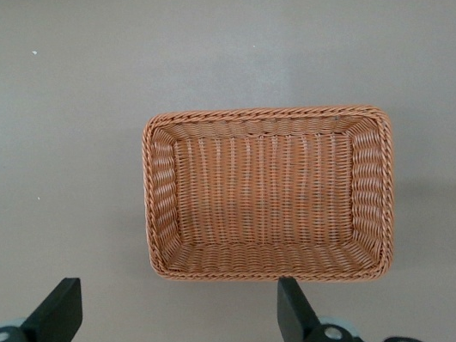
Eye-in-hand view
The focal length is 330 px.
pixel of the brown basket = (267, 190)
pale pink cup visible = NO
